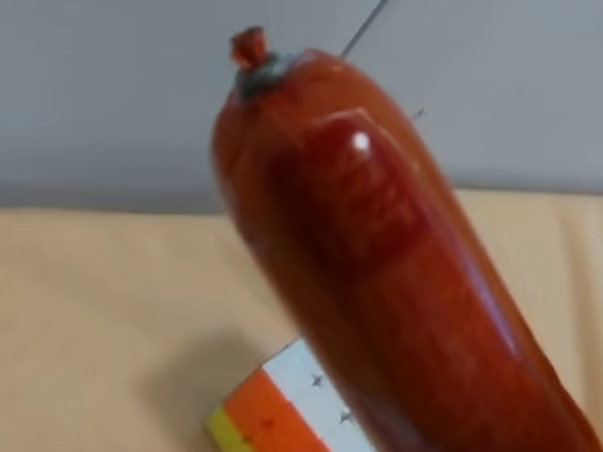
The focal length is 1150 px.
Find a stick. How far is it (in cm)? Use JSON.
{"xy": [396, 270], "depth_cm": 14.6}
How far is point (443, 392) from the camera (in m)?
0.151
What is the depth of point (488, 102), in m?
0.656
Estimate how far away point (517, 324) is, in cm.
16.1
